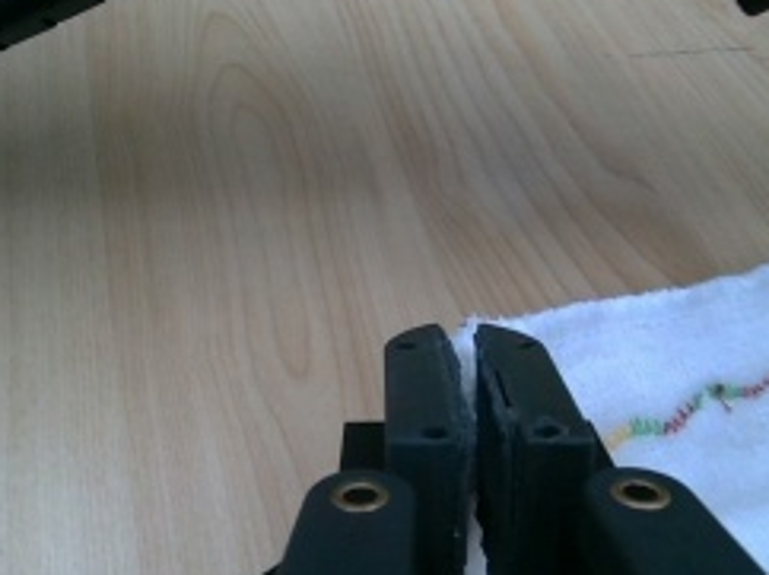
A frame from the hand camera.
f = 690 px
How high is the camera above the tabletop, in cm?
15.7

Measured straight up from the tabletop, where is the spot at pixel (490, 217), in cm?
0.0

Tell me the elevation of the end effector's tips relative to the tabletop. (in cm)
6.2

